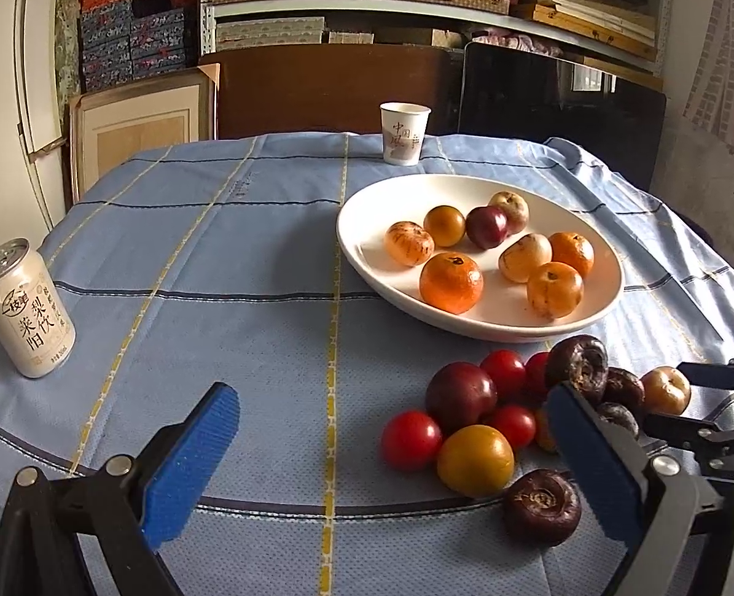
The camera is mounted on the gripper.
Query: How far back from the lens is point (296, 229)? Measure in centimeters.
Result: 36.7 cm
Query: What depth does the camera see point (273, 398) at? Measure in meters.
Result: 0.217 m
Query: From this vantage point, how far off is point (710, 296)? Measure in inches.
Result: 11.7 in
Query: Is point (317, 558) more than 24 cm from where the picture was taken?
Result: no
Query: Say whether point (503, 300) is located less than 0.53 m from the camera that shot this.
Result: yes
